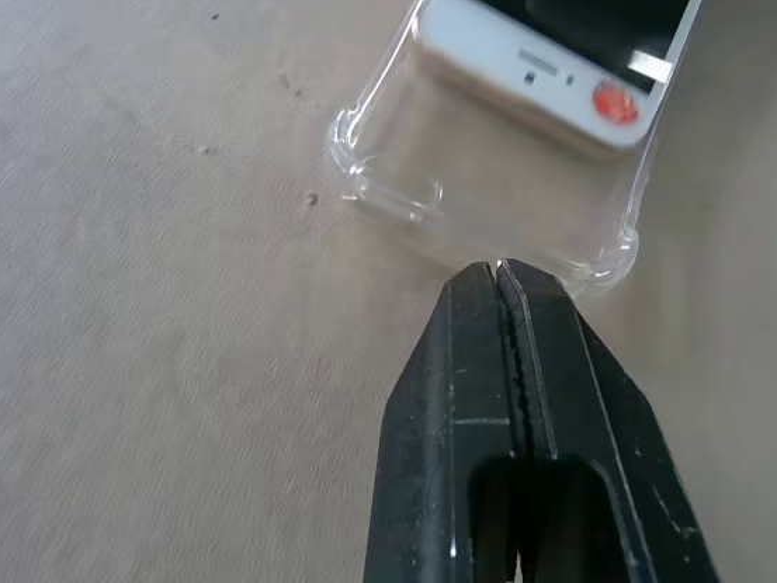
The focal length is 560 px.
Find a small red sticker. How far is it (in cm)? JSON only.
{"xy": [614, 104], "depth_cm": 11.7}
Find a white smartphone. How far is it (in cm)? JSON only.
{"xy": [564, 7], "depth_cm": 12.3}
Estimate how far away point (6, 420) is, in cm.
8.7
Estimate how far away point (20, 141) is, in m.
0.103
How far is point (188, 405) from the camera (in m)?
0.094
